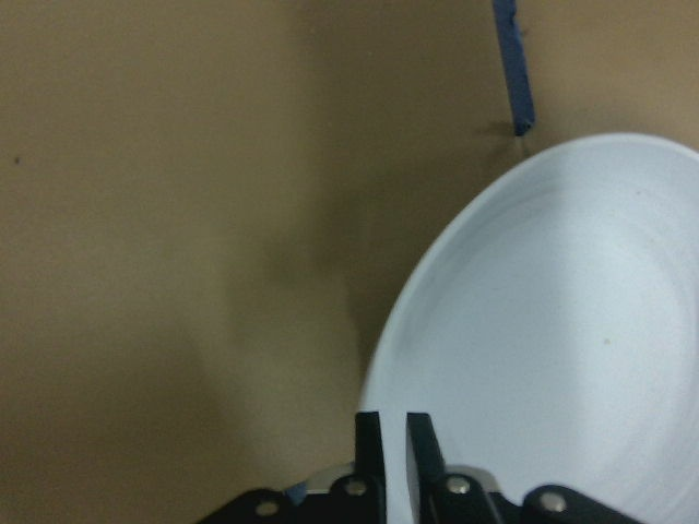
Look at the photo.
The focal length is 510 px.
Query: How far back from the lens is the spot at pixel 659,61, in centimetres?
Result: 21.4 cm
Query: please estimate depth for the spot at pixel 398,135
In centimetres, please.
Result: 19.1 cm
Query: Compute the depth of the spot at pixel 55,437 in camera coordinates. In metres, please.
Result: 0.178 m
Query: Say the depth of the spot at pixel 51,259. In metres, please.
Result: 0.169 m
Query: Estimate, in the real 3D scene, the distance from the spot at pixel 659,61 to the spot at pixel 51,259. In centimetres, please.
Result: 25.0 cm
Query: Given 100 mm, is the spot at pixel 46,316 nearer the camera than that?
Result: no
